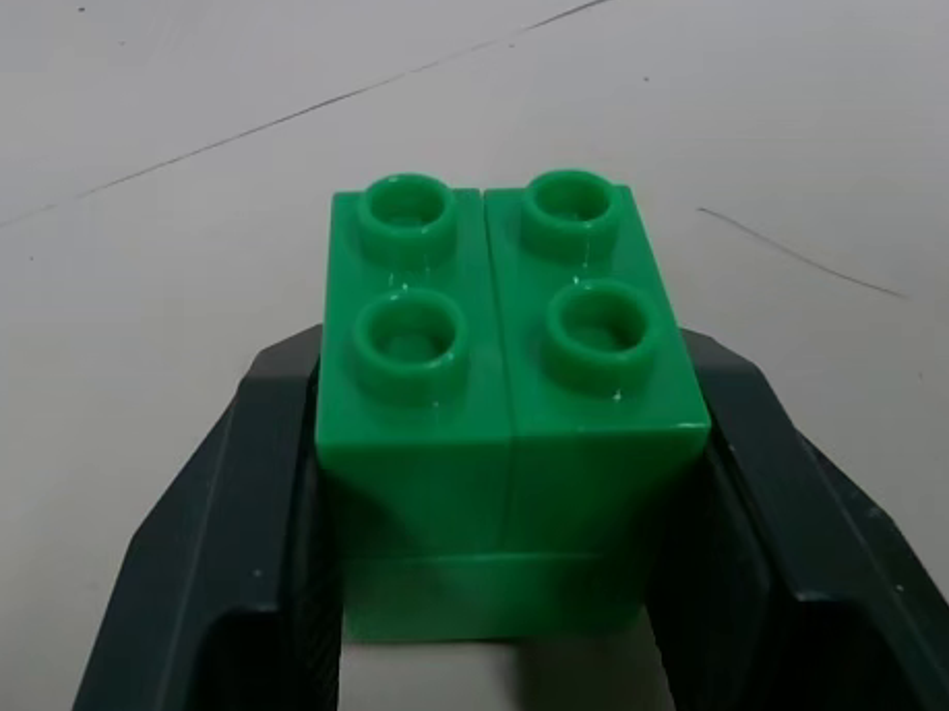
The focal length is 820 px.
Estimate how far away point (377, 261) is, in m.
0.081
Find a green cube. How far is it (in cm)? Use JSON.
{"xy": [412, 437], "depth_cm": 6.7}
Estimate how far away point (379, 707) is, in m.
0.081
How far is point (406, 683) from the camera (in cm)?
8.2
